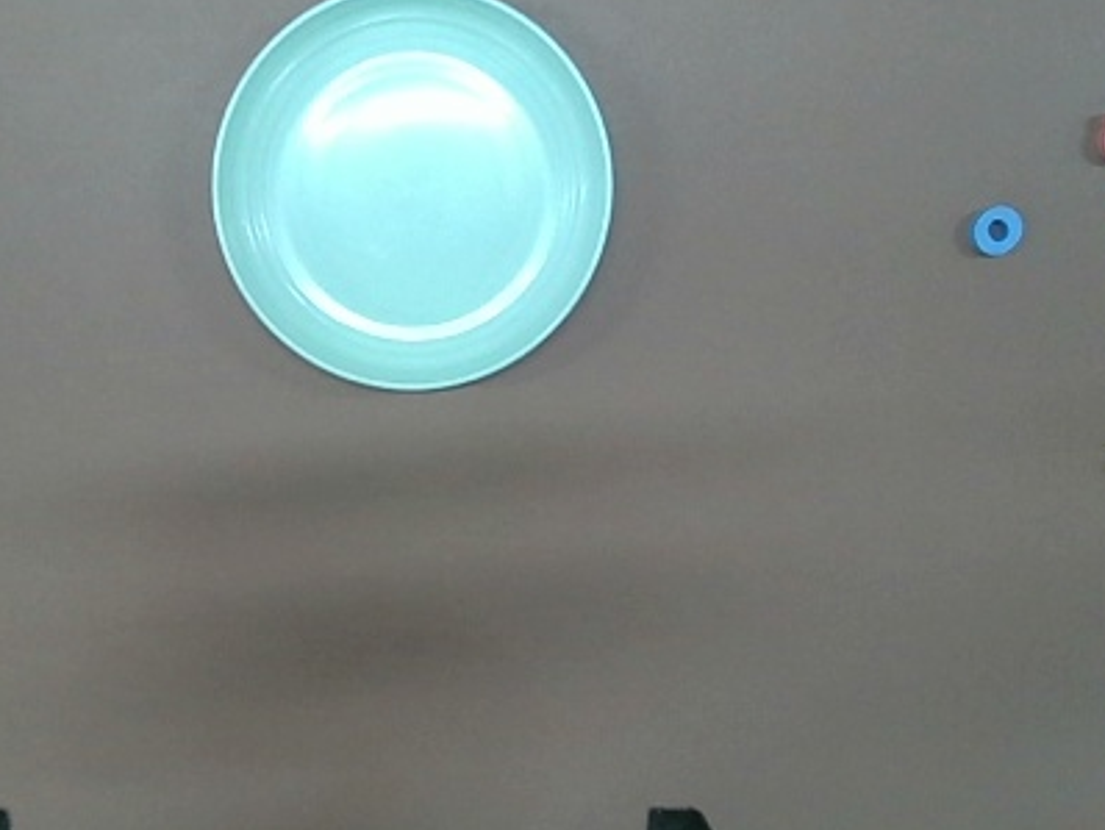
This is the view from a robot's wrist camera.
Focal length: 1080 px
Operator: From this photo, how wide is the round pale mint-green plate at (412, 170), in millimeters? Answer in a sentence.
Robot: Measured across, the round pale mint-green plate at (412, 170) comes to 198 millimeters.
